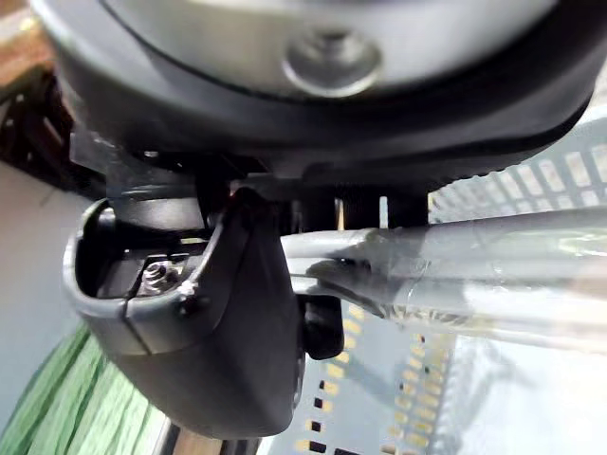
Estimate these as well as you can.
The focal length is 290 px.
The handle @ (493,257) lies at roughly seven centimetres from the camera.
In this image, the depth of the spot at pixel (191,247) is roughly six centimetres.
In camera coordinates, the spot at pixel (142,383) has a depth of six centimetres.
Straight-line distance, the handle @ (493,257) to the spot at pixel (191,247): seven centimetres.
